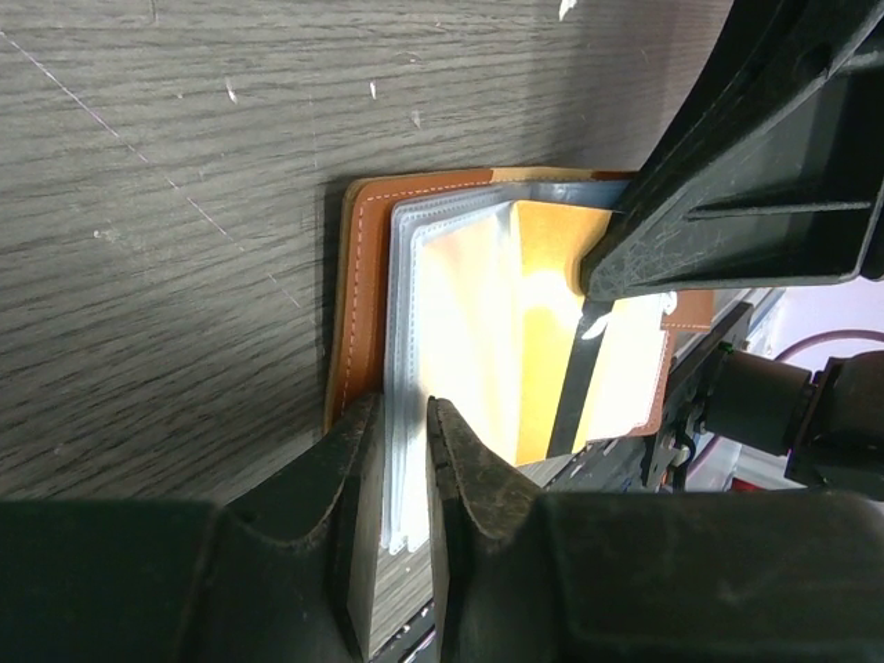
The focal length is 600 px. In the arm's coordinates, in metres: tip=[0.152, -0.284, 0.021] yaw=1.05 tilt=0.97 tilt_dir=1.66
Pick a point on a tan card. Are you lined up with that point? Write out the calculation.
Tan card: pixel (533, 333)
Where the gripper would land, going straight down: (401, 406)
Gap right in the image ≈ 0.053 m
Gap up in the image ≈ 0.006 m
Image right, in the arm's axes = (cos(yaw), sin(yaw)) = (cos(1.05), sin(1.05)) = (0.498, 0.867)
Image up, in the arm's axes = (-sin(yaw), cos(yaw)) = (-0.867, 0.498)
Move = gap right × image right + gap up × image up = 0.053 × (0.498, 0.867) + 0.006 × (-0.867, 0.498) = (0.021, 0.049) m
Goal = tip + move = (0.152, -0.284) + (0.021, 0.049) = (0.173, -0.235) m
Length of the move = √(0.021² + 0.049²) = 0.053 m
Lined up (within 0.02 m)? 0.053 ≥ 0.02, so no
